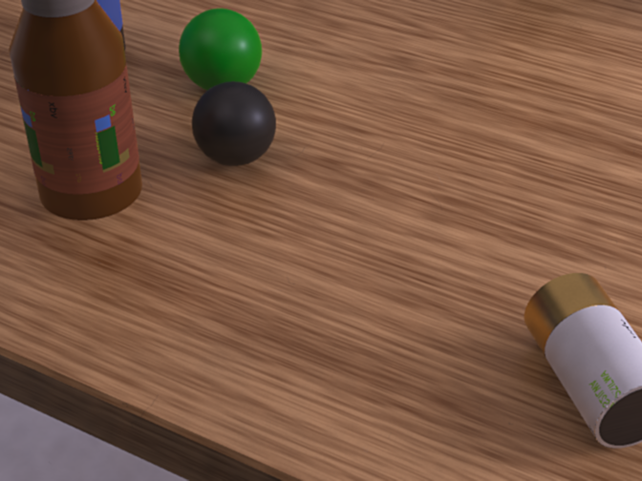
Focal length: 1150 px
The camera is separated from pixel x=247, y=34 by 57.7 cm.
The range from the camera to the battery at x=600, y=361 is 40.6 cm.
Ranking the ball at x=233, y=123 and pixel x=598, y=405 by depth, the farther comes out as the ball at x=233, y=123.
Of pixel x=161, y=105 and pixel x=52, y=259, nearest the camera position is pixel x=52, y=259.
